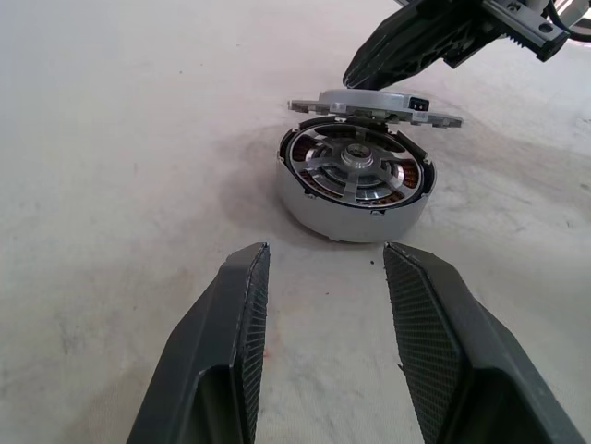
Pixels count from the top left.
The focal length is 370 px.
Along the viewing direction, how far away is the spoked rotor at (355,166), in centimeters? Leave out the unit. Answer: 19.0
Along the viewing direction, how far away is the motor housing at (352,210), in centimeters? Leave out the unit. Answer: 17.4
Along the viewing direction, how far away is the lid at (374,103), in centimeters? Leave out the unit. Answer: 16.5
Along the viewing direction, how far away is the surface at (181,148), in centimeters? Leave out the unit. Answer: 24.3
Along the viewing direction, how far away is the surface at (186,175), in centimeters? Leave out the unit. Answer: 22.4
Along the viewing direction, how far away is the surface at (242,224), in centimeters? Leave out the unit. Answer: 19.9
